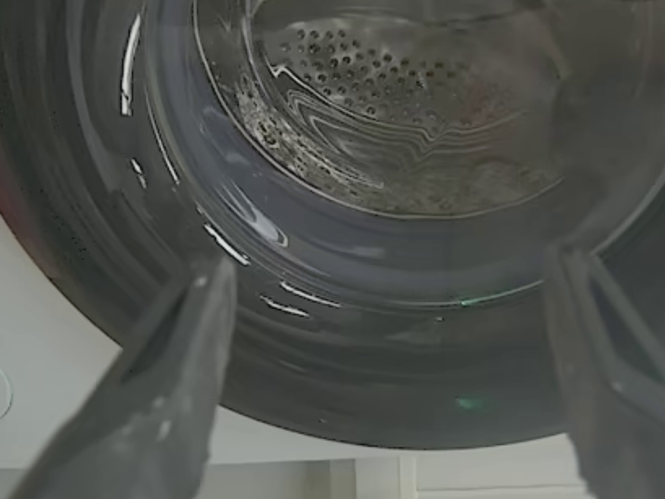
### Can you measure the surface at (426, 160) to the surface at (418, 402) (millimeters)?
159 mm

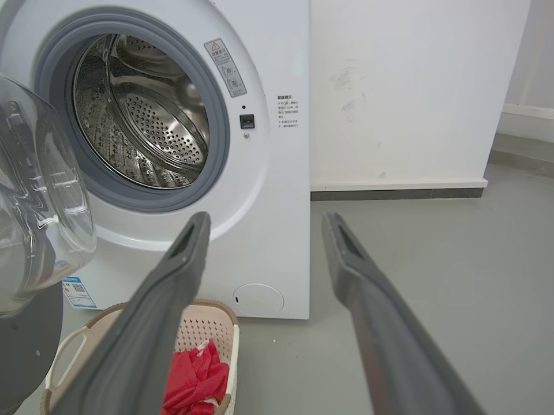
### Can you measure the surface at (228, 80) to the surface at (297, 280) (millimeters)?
404 mm

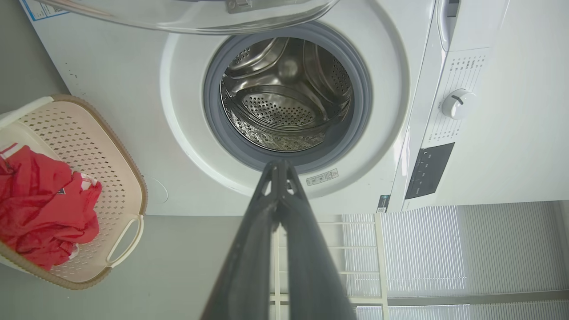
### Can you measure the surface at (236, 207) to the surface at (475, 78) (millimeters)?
611 mm

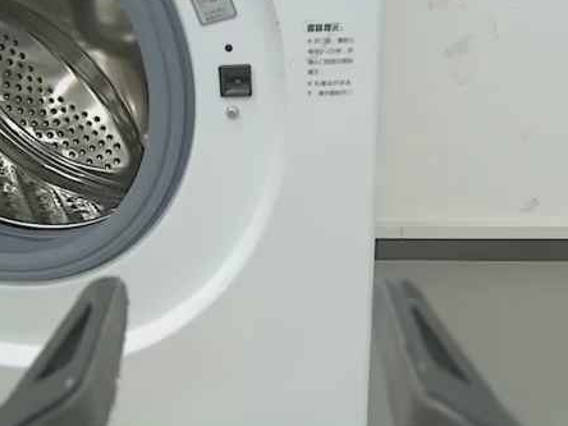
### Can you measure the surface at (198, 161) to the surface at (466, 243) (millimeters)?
755 mm

